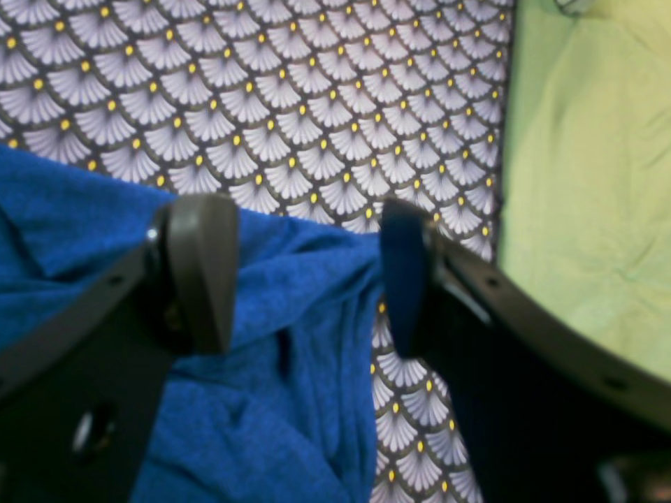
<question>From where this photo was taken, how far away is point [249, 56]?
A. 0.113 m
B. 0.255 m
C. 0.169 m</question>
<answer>B.</answer>
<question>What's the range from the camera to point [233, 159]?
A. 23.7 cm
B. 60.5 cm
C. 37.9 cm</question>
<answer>A.</answer>
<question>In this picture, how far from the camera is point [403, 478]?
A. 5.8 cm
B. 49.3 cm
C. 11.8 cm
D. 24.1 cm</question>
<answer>D.</answer>
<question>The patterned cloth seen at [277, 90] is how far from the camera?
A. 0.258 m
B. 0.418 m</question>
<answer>A.</answer>
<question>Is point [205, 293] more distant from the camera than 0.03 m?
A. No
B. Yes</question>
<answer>B.</answer>
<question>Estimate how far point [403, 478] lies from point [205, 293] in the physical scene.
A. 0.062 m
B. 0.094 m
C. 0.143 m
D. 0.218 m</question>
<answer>D.</answer>
